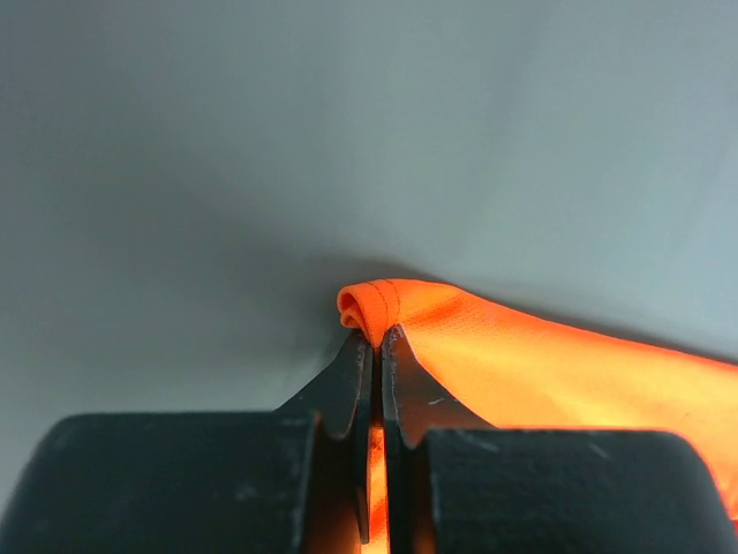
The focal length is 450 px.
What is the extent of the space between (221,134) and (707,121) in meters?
0.183

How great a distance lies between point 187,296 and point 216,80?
0.185ft

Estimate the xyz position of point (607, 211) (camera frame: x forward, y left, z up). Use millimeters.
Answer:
(173, -90, 25)

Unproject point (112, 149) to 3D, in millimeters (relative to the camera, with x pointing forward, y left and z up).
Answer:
(104, 61, 30)

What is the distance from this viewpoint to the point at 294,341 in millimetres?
141

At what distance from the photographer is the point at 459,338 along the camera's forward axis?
0.156 m

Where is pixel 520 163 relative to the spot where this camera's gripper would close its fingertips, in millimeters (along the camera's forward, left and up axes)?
(0, -47, 57)

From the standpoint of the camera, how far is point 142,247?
11.4 centimetres

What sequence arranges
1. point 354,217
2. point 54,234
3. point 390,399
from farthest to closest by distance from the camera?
point 354,217, point 54,234, point 390,399

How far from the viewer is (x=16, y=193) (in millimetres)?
100

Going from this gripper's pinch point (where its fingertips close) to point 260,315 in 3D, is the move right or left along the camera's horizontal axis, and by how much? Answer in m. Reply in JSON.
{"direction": "left", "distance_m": 0.035}

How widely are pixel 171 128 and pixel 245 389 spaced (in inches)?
3.11

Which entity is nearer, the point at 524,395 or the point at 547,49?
the point at 547,49

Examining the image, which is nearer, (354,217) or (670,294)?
(354,217)

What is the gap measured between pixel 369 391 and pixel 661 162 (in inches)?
6.09

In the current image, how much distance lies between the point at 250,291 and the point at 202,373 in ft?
0.096

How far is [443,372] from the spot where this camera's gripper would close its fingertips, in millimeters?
31

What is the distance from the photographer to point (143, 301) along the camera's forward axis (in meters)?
0.119

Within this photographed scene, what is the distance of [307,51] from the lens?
0.367 ft

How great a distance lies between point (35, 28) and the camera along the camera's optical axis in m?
0.091

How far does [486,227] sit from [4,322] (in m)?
0.139

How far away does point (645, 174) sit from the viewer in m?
0.174

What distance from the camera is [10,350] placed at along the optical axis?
111mm

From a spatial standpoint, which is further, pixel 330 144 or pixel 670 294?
pixel 670 294

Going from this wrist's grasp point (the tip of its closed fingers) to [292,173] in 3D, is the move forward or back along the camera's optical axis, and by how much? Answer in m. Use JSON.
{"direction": "back", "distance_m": 0.028}

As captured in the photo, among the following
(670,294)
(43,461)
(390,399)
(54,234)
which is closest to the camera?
(43,461)

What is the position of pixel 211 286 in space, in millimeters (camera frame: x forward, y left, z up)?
(125, 45, -3)
